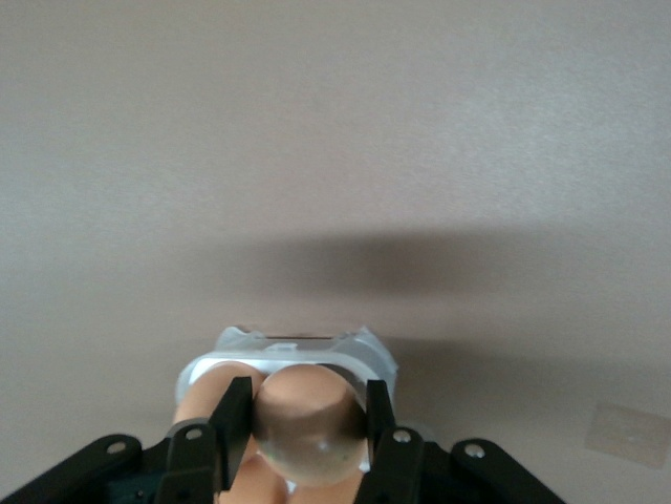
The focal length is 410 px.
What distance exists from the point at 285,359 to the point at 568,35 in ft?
0.579

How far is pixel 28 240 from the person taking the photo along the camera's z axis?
258 millimetres

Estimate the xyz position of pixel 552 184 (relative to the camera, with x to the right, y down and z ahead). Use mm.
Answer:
(90, -29, 169)

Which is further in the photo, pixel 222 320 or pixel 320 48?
pixel 222 320

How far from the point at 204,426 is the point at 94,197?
0.178 metres

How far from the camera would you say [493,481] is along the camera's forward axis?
0.315 feet

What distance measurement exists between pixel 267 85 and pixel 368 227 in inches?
3.38

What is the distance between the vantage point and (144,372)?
24.3cm

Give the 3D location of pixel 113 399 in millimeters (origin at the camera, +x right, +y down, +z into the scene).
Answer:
(-141, 92, 253)

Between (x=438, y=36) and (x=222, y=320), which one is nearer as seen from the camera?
(x=438, y=36)

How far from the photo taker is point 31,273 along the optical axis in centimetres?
26.0

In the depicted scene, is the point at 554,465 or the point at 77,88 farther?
the point at 77,88

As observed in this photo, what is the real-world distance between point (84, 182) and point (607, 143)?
270 mm

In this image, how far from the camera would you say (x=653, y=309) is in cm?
16.4

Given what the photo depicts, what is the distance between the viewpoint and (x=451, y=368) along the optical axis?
0.191 m

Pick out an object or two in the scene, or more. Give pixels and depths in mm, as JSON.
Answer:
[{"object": "egg", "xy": [307, 434], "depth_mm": 136}]

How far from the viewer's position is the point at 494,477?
9.7 cm

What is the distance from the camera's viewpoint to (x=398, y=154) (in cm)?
18.6
